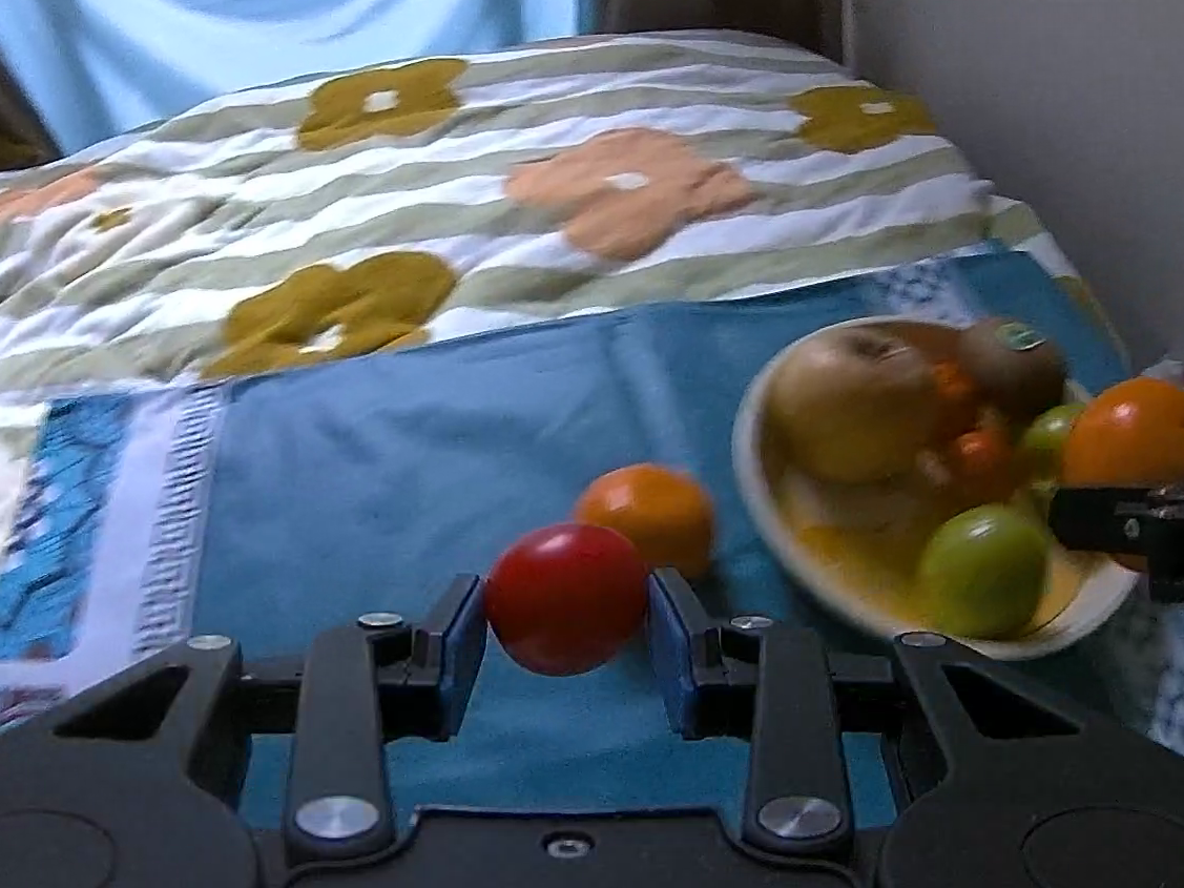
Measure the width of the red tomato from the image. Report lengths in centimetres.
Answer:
roughly 3.2 cm
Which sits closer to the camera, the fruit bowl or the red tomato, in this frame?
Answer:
the red tomato
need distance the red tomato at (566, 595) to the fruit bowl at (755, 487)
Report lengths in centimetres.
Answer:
Looks like 20.0 cm.
